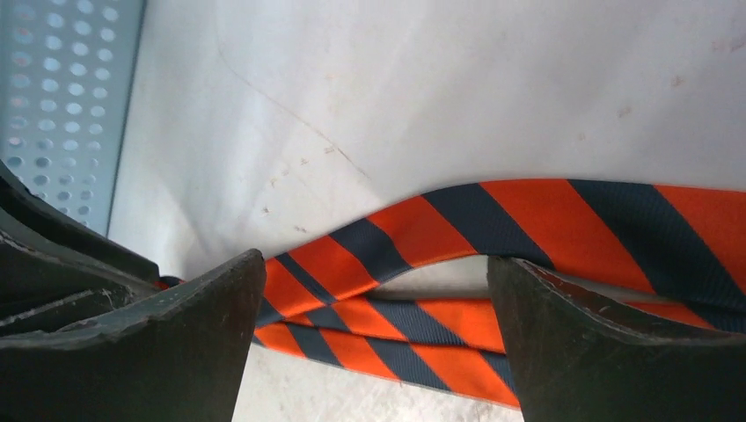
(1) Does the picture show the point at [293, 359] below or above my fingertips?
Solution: The point at [293, 359] appears below the fingertips in the picture.
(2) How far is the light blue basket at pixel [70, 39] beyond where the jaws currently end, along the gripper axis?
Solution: About 18.1 centimeters along the axis.
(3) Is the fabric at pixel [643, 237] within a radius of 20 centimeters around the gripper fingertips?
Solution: Yes.
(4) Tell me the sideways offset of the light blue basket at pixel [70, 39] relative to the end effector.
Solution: Around 21.5 centimeters to the left.
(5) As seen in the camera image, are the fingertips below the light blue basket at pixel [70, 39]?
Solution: Yes.
